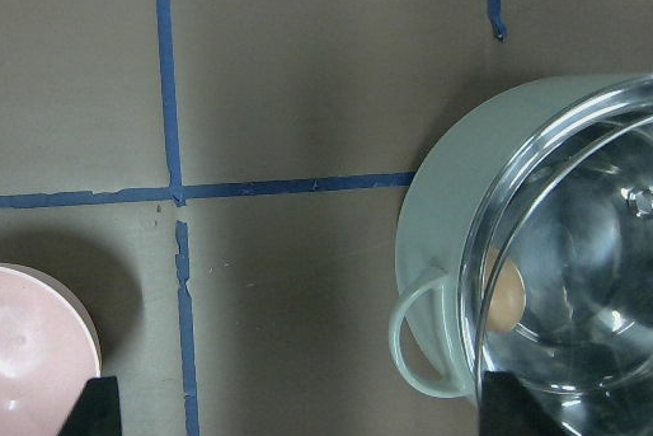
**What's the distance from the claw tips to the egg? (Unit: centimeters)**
28.0cm

